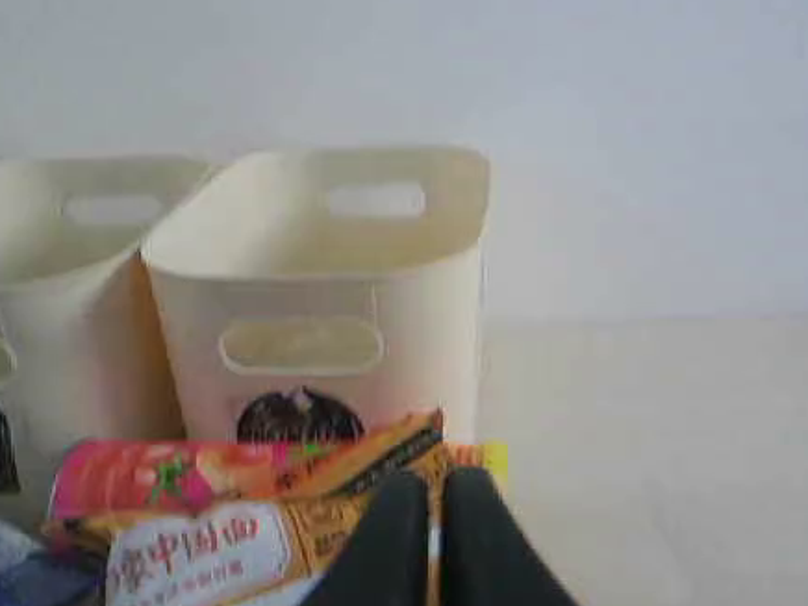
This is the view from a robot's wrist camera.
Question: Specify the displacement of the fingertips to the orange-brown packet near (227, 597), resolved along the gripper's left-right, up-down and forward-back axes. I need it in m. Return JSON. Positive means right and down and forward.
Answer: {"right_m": -0.076, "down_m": 0.148, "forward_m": 0.170}

